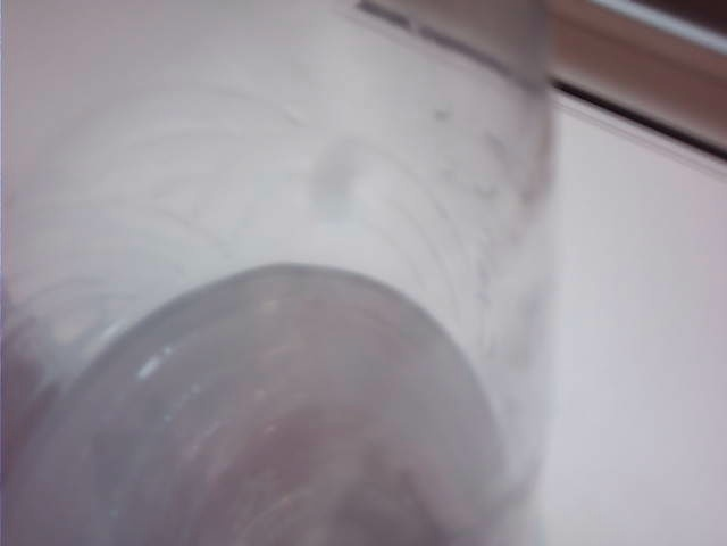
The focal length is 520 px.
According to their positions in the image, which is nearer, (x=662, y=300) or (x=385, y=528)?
(x=385, y=528)

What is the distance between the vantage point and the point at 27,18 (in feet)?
1.048

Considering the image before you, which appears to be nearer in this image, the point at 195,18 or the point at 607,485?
the point at 607,485

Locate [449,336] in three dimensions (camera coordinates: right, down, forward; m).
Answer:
(0.037, 0.030, 0.242)

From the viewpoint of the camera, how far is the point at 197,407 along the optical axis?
0.208 metres

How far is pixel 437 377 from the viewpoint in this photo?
0.228 meters

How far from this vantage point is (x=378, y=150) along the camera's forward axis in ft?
1.008

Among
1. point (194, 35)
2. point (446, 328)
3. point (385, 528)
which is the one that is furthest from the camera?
point (194, 35)

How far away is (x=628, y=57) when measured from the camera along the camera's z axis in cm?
39.8

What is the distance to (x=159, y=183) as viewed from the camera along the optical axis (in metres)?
0.270

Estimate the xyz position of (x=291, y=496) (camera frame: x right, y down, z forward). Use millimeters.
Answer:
(-29, 83, 191)

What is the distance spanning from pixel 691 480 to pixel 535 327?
0.087 m

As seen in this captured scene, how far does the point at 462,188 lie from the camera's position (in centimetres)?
29.9

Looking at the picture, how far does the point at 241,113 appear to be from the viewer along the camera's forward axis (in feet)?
0.998

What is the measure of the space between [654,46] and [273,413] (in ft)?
1.350

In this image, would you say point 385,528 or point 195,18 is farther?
point 195,18

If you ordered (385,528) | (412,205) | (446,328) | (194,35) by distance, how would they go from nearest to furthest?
(385,528)
(446,328)
(412,205)
(194,35)

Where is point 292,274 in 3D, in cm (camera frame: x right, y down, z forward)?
(-3.8, 0.2, 25.2)

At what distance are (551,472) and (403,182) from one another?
167 millimetres

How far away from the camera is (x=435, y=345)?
0.238 m

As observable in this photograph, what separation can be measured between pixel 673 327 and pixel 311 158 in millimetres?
209

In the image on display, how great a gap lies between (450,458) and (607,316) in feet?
0.369

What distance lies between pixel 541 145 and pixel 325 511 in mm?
249
